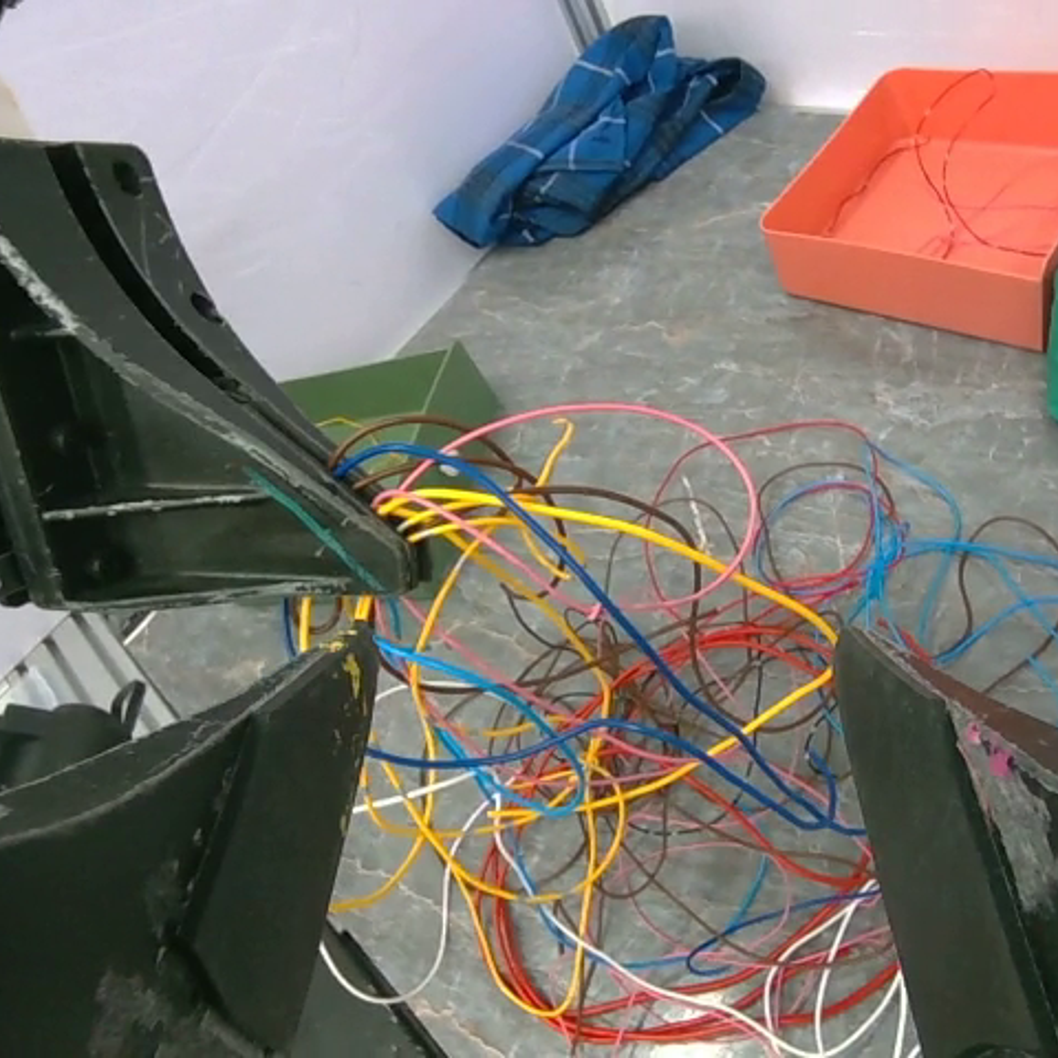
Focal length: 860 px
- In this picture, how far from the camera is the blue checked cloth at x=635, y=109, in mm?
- 748mm
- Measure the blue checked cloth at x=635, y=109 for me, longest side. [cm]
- 26cm
